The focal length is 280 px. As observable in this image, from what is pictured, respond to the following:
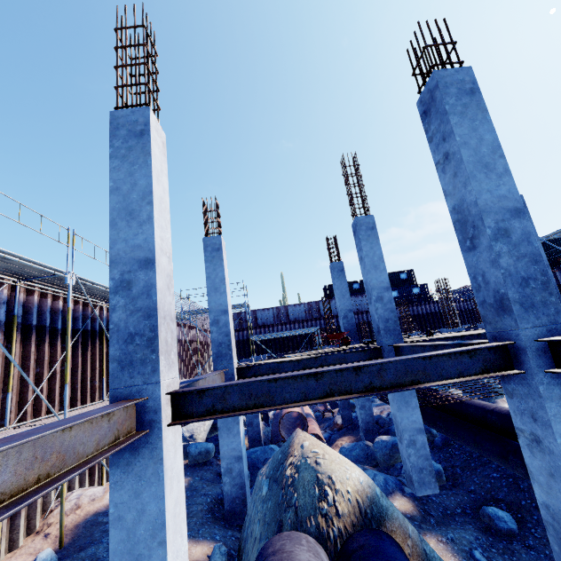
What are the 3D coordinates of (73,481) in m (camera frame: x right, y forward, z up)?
(-6.79, 9.30, -6.60)

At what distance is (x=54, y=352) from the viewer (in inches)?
366

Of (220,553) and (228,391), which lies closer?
(228,391)

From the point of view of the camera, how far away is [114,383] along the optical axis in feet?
11.1

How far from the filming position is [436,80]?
14.4 feet

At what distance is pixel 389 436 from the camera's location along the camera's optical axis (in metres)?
11.3

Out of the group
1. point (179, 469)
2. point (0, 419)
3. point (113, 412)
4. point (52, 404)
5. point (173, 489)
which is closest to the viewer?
point (113, 412)

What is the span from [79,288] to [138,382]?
8.26 metres

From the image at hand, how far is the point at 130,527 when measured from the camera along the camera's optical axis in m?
3.03

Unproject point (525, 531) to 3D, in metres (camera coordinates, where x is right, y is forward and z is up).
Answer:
(5.80, 6.67, -5.94)

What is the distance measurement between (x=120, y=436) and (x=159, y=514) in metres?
0.98

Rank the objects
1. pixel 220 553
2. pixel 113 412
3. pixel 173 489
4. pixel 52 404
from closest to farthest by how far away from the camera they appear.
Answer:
pixel 113 412
pixel 173 489
pixel 220 553
pixel 52 404

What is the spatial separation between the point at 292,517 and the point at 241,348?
2870cm

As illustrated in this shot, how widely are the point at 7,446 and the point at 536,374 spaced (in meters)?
4.91

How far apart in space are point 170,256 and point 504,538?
973cm

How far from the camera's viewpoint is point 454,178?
169 inches

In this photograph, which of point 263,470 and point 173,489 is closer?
point 173,489

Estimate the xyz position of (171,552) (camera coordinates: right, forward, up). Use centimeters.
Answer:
(-118, 307, -296)

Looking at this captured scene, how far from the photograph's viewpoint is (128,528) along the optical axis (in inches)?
119

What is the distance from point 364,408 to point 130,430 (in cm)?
1152

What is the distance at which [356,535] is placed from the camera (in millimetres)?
3757

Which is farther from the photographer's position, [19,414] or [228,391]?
[19,414]

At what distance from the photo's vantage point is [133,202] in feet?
12.9
